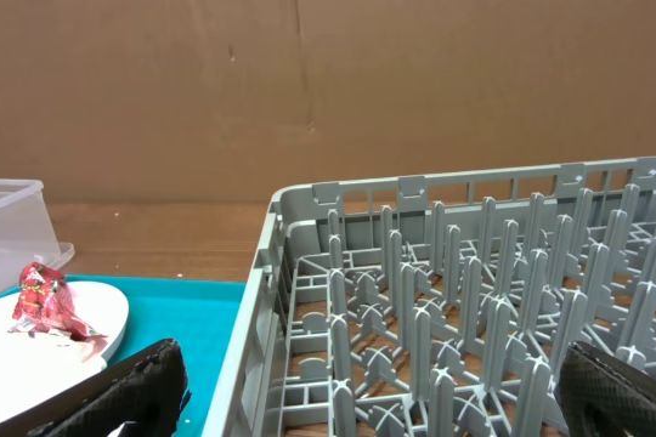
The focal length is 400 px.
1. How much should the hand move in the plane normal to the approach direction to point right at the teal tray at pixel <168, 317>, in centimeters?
20.5 centimeters to the left / 18.4 centimeters down
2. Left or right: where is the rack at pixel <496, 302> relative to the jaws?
right
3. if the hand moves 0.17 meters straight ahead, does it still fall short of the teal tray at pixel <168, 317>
yes
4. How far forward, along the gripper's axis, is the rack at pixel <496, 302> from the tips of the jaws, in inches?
around 5.3 inches
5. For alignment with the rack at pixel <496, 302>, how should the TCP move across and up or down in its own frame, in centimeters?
7.9 centimeters to the right / 8.3 centimeters down
